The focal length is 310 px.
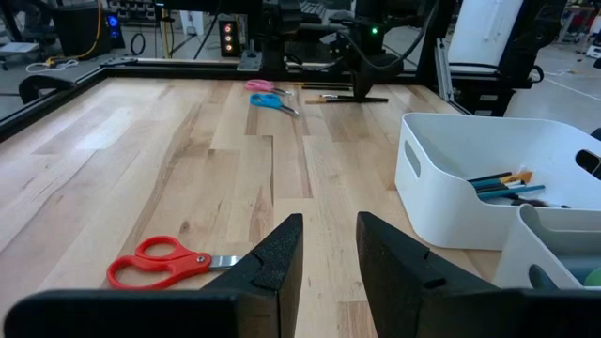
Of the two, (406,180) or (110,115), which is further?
(110,115)

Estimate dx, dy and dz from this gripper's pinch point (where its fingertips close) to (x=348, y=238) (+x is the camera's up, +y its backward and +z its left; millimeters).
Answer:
(-43, -172, -32)

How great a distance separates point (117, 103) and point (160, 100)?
0.069 meters

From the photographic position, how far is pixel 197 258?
24.5cm

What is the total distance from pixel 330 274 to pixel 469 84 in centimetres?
66.5

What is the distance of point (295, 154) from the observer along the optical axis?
409 millimetres

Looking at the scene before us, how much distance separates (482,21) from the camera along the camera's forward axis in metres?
2.715

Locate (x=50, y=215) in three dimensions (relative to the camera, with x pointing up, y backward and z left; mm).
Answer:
(-41, -286, 240)

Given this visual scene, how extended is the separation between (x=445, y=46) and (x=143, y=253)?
70.9 centimetres

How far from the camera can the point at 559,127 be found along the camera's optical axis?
33.6 cm

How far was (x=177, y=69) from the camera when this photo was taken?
2.207ft

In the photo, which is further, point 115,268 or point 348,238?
point 348,238

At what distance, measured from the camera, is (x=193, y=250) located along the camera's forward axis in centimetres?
26.1

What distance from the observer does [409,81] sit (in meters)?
0.718

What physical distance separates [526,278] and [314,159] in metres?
0.259

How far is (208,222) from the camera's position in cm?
29.2

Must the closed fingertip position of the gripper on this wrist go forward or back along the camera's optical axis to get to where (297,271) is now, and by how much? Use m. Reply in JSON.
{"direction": "back", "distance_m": 0.028}

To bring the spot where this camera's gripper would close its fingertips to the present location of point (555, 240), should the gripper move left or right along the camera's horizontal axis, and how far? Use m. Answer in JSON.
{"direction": "right", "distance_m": 0.165}

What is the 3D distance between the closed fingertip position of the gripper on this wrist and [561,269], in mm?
152

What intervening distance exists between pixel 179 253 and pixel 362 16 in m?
0.466

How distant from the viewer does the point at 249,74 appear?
67.9cm

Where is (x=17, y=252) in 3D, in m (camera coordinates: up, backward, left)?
(-0.066, -0.248, 0.235)

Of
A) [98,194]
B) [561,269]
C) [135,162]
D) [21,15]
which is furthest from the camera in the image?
[21,15]

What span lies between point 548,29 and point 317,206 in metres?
0.697

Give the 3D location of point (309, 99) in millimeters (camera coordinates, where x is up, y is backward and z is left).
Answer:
(143, -596, -12)

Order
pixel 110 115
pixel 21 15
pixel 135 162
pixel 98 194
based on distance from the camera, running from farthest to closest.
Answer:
pixel 21 15 → pixel 110 115 → pixel 135 162 → pixel 98 194

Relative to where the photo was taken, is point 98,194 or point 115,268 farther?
point 98,194
